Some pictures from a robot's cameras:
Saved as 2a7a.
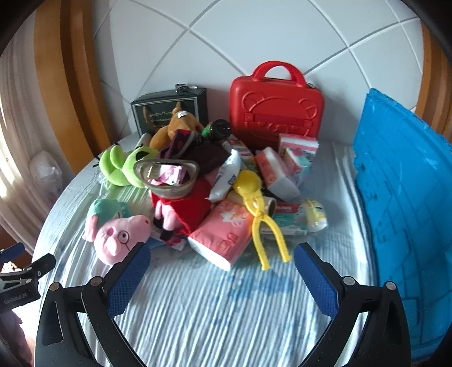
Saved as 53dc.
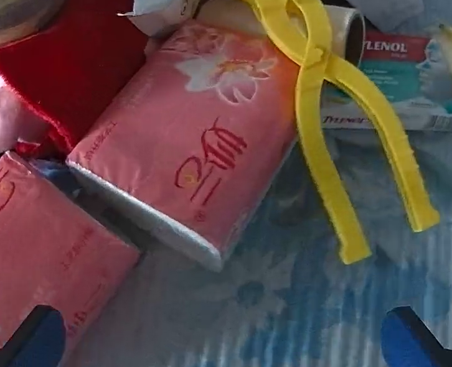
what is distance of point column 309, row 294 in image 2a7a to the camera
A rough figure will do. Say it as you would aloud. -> two hundred forty-seven millimetres
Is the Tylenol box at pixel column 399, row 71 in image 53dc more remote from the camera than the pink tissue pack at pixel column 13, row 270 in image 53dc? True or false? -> true
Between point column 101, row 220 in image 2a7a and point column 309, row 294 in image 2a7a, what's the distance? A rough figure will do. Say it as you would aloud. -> four hundred twenty-one millimetres
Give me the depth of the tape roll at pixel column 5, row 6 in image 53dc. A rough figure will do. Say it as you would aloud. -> one hundred twenty-seven millimetres
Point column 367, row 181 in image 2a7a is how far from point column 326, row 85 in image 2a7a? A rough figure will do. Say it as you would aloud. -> four hundred fourteen millimetres
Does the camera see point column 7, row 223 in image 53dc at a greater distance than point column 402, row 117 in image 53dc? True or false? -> false
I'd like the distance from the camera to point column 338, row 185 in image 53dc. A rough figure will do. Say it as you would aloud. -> one hundred sixty-nine millimetres
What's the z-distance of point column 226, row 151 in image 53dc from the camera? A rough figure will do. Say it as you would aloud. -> one hundred sixty-six millimetres
